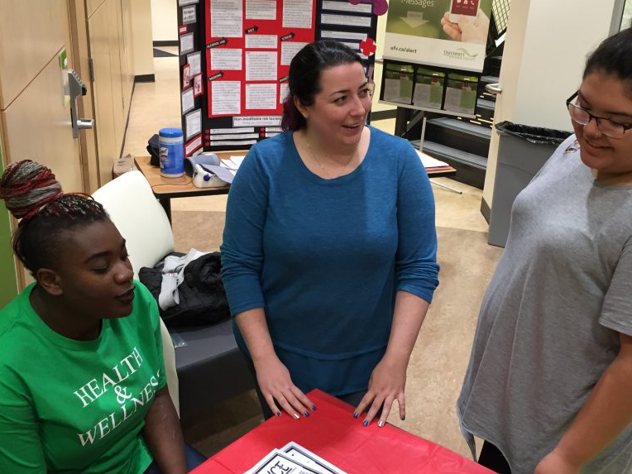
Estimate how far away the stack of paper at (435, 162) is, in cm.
371.3
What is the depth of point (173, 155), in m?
3.057
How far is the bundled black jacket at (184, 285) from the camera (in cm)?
243.0
